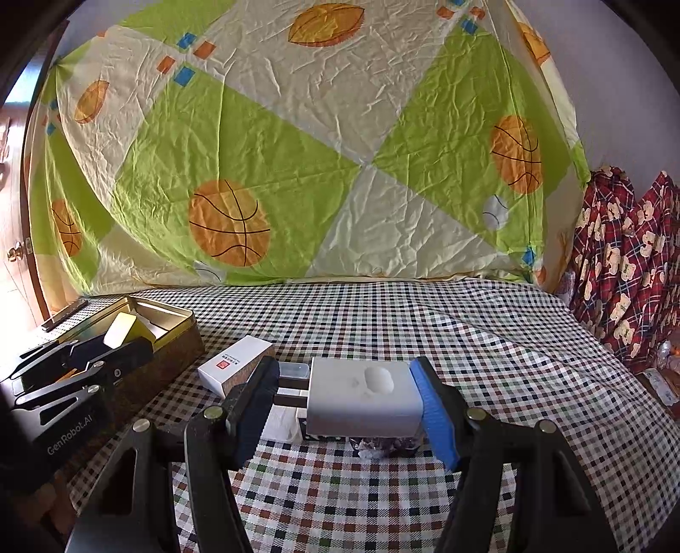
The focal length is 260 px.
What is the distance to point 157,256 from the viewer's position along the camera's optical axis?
0.441 metres

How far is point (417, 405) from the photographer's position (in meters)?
0.096

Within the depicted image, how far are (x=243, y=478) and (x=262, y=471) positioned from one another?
0.049 ft

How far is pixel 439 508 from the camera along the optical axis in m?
0.118

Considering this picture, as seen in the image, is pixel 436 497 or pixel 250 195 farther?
pixel 250 195

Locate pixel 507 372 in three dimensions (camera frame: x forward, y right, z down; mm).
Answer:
(234, 179, 86)

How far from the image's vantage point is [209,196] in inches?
15.18

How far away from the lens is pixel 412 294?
1.373 ft

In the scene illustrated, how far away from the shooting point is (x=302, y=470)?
155 millimetres

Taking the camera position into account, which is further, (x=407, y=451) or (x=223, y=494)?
(x=407, y=451)

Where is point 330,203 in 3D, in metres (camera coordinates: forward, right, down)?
(0.406, -0.021, -0.144)

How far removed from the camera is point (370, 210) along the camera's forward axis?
0.413 m

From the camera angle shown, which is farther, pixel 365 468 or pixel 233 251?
pixel 233 251

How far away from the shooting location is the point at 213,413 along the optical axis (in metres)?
0.071

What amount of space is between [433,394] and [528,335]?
0.301 metres

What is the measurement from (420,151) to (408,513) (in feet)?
1.517

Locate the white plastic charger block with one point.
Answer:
(362, 395)

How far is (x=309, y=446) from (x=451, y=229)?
0.404m
